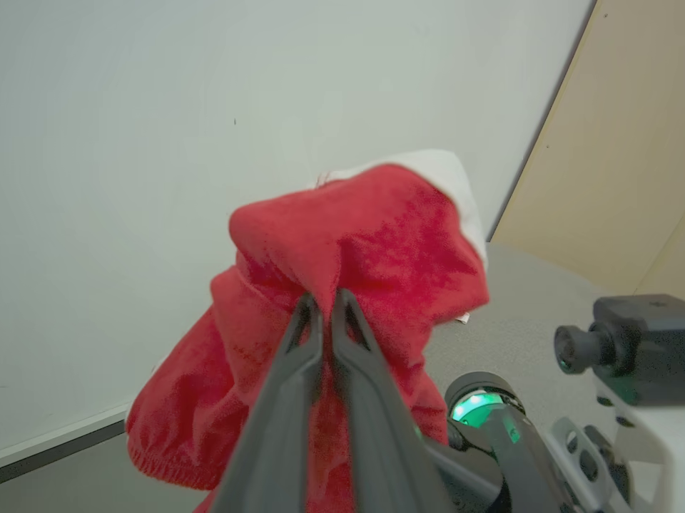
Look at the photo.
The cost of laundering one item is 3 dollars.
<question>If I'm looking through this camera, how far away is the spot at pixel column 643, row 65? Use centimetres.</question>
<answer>106.8 centimeters</answer>
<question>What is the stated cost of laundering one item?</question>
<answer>3 dollars</answer>
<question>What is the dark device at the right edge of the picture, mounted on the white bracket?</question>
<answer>A small black camera-like device</answer>
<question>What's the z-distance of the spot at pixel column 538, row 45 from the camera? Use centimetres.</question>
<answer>116.4 centimeters</answer>
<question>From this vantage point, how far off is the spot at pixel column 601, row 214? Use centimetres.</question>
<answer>118.7 centimeters</answer>
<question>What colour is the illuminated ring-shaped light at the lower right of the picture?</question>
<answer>The light is green.</answer>
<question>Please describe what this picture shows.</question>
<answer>A robotic gripper is holding up a piece of red fabric with a white section in a room with a pale wall, while part of a robotic device is visible at the lower right.</answer>
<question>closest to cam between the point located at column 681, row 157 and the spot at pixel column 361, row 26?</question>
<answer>the spot at pixel column 361, row 26</answer>
